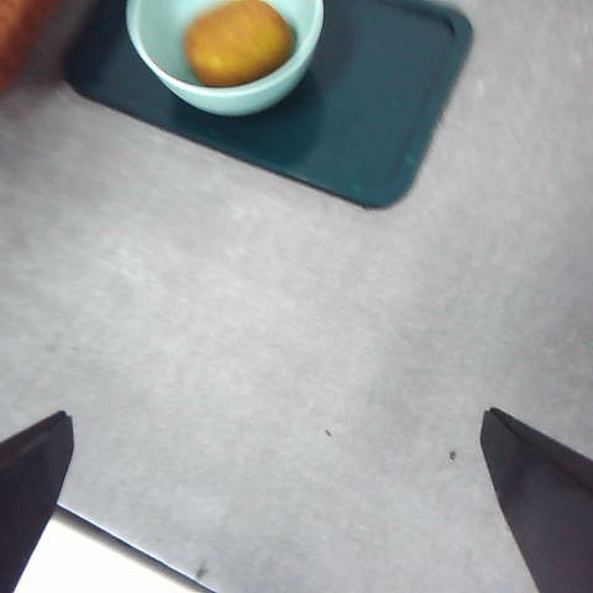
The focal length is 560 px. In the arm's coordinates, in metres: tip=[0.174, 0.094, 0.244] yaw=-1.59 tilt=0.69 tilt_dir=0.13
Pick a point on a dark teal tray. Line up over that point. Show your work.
Dark teal tray: pixel (350, 135)
Spot straight below the gripper: (317, 458)
Offset right in the picture: about 0.025 m
Offset up in the picture: about 0.216 m
Picture right, in the arm's axes = (cos(yaw), sin(yaw)) = (cos(-1.59), sin(-1.59)) = (-0.019, -1.000)
Picture up, in the arm's axes = (-sin(yaw), cos(yaw)) = (1.000, -0.019)
Move = offset right * picture right + offset up * picture up = 0.025 * (-0.019, -1.000) + 0.216 * (1.000, -0.019) = (0.216, -0.029) m
New position = tip + move = (0.174, 0.094) + (0.216, -0.029) = (0.390, 0.065) m
Length of the move = sqrt(0.216^2 + (-0.029)^2) = 0.218 m
Lined up before moving (within 0.02 m)? 0.218 >= 0.02, so no
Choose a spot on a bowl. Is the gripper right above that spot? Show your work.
Bowl: pixel (158, 24)
Spot straight below the gripper: (317, 458)
Offset right in the picture: about -0.099 m
Offset up in the picture: about 0.270 m
Picture right, in the arm's axes = (cos(yaw), sin(yaw)) = (cos(-1.59), sin(-1.59)) = (-0.019, -1.000)
Picture up, in the arm's axes = (-sin(yaw), cos(yaw)) = (1.000, -0.019)
Move = offset right * picture right + offset up * picture up = -0.099 * (-0.019, -1.000) + 0.270 * (1.000, -0.019) = (0.272, 0.094) m
New position = tip + move = (0.174, 0.094) + (0.272, 0.094) = (0.446, 0.188) m
Length of the move = sqrt(0.272^2 + 0.094^2) = 0.288 m
Lined up (within 0.02 m)? 0.288 >= 0.02, so no
